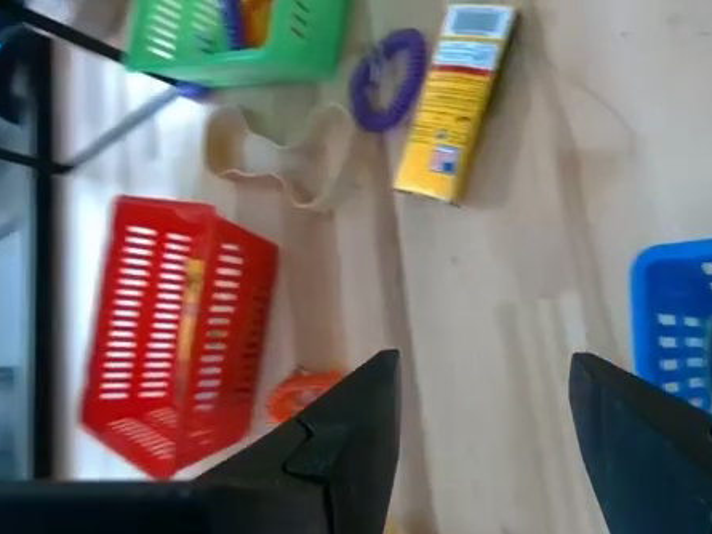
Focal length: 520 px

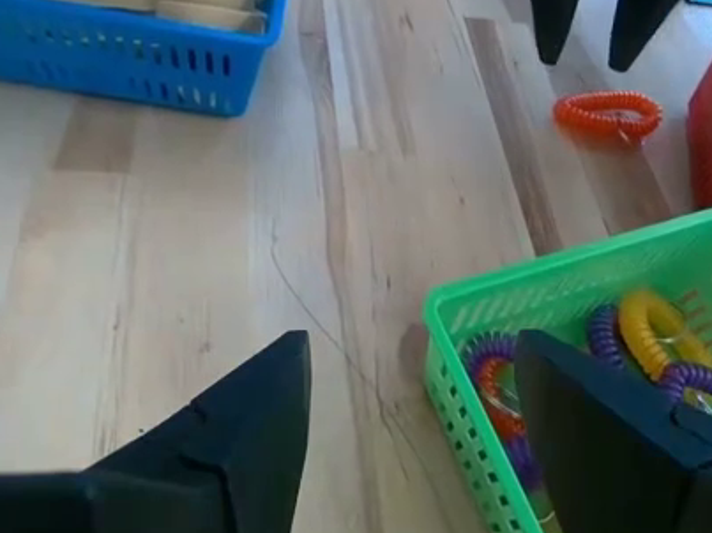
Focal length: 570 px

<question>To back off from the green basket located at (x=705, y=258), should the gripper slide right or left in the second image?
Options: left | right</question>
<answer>left</answer>
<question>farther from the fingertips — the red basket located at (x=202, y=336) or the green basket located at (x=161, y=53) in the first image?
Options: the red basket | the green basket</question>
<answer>the green basket</answer>
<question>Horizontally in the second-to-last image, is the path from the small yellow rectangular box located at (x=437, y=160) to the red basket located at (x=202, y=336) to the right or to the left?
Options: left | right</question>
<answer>left</answer>
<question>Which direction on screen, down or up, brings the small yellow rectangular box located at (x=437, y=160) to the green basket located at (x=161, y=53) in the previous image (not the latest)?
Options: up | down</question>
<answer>up</answer>
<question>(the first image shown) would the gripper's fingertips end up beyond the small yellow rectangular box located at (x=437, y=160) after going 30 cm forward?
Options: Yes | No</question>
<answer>Yes</answer>
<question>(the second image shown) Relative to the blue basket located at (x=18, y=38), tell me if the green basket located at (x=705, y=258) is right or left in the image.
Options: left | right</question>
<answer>right</answer>
